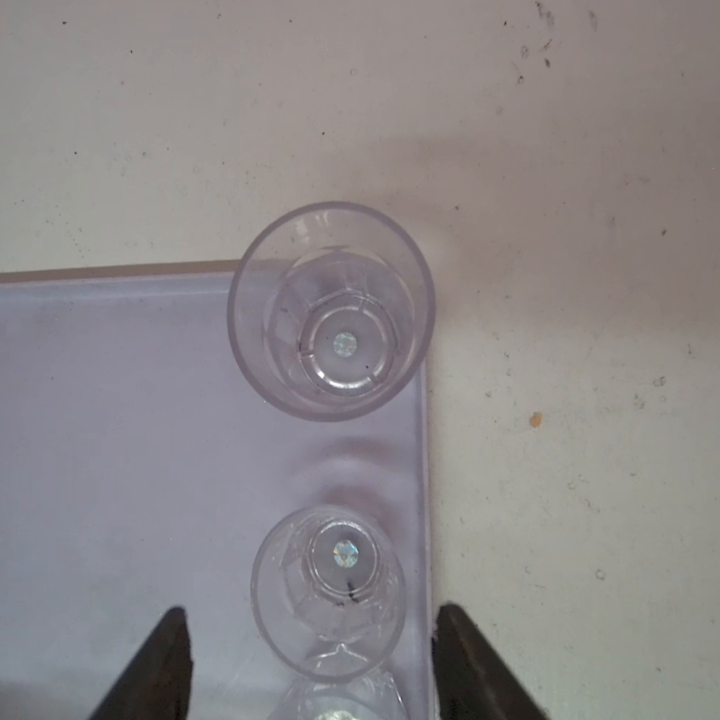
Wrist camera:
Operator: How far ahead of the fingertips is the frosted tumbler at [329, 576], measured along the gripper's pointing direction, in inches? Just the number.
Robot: 4.8
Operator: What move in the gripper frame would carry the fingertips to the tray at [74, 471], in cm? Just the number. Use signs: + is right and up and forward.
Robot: -13.9, -10.7, 17.9
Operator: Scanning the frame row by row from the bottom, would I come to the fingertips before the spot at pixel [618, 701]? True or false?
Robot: false
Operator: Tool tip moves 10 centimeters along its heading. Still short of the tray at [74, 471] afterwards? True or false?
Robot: true
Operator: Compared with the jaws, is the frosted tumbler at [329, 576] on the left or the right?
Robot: right
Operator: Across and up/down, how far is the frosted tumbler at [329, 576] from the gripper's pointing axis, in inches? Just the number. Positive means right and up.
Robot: 0.6, -5.1
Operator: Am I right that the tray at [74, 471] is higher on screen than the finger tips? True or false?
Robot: true
